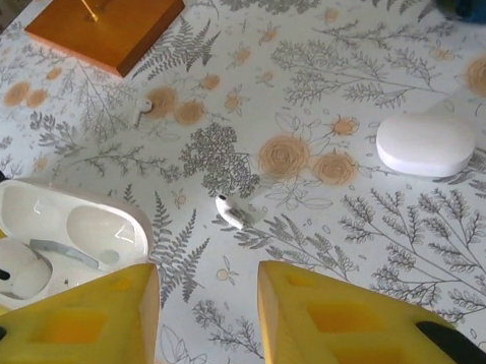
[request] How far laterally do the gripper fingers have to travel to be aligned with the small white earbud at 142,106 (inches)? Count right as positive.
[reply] -2.4
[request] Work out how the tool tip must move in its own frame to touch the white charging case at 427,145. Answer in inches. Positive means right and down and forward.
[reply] 5.9, 1.9, 6.4
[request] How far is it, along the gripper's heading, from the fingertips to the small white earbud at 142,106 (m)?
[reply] 0.306
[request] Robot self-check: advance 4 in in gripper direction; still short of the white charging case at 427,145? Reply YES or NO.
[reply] YES
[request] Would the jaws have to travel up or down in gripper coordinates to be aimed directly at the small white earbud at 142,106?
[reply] down
